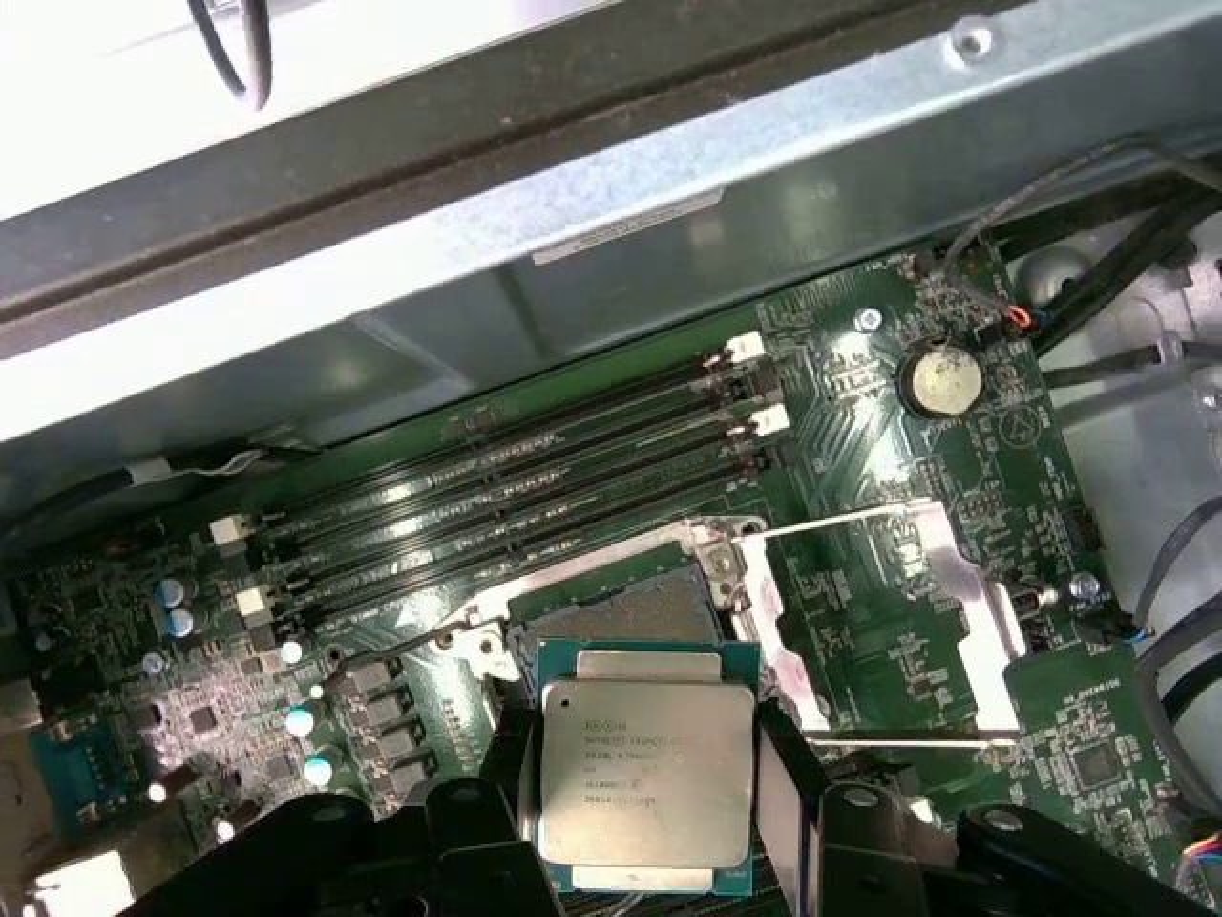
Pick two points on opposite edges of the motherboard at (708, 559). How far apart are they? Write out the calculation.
True size: about 30.7 cm
Edges: (60, 546), (1105, 568)
Size in the image = sqrt((1105 - 60)^2 + (568 - 546)^2) = 1045 px
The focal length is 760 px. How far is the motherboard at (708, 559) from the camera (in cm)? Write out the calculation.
Depth = focal length * true size / size in the image = 760 * 30.7 / 1045 = 22.3 cm
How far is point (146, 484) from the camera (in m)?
0.192
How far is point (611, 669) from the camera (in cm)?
15.1
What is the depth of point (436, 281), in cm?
7.0
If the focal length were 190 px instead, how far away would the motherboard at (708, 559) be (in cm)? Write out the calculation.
Depth = focal length * true size / size in the image = 190 * 30.7 / 1045 = 5.6 cm
